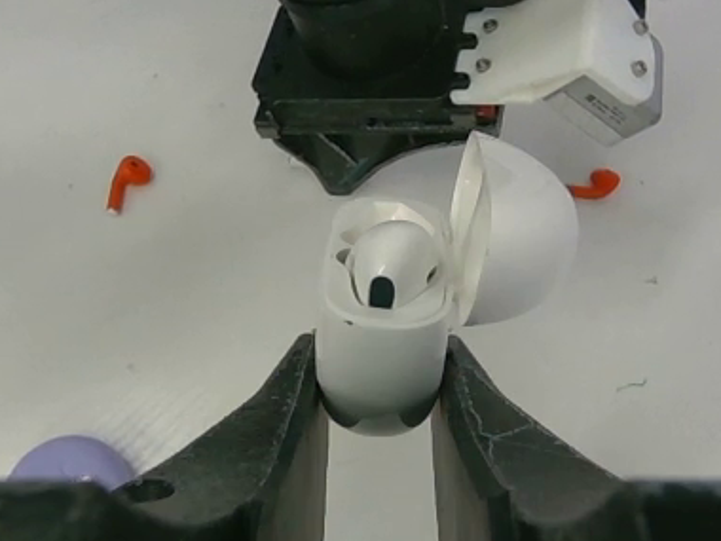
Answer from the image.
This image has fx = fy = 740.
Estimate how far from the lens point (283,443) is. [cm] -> roughly 9.1 cm
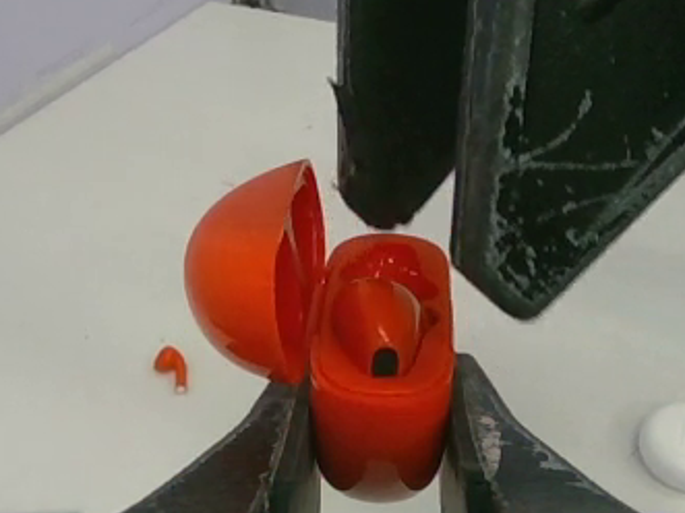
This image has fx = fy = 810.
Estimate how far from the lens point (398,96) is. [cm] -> roughly 13.3 cm
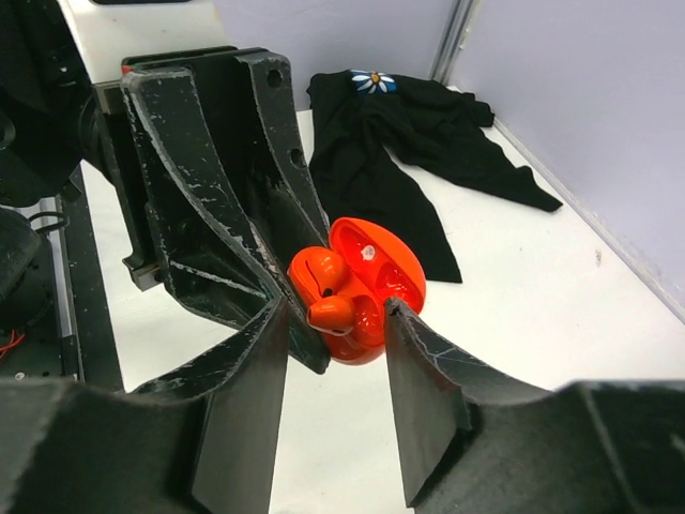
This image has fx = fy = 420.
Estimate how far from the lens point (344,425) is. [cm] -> roughly 44.1 cm
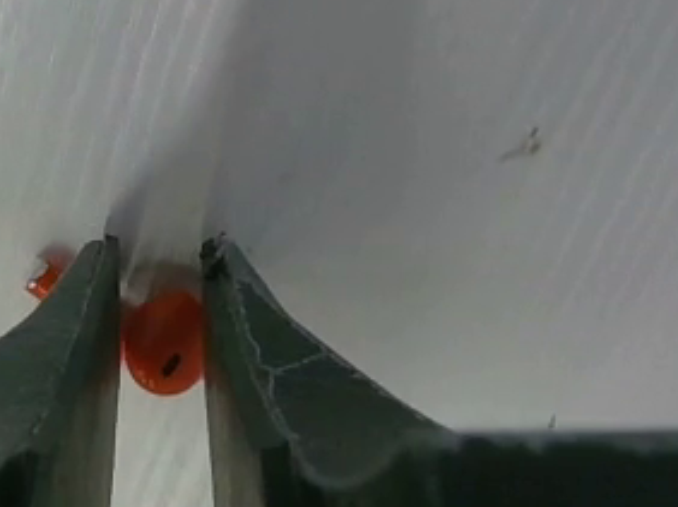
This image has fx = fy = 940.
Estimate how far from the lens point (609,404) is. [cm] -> roughly 17.2 cm
